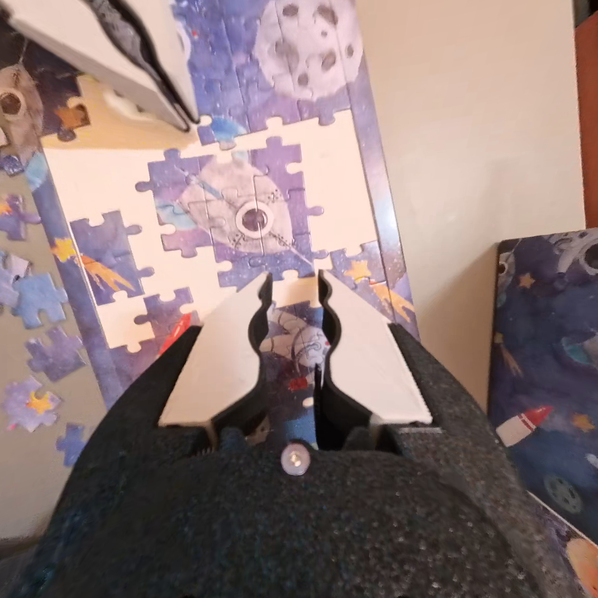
Pixel <332, 205> is at a depth of 16 centimetres.
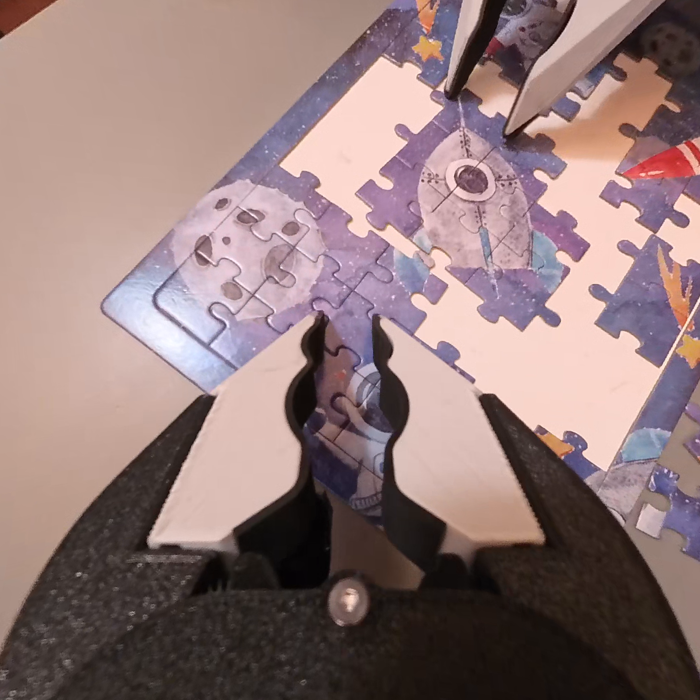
Pixel <344, 514> is at a depth of 14 centimetres.
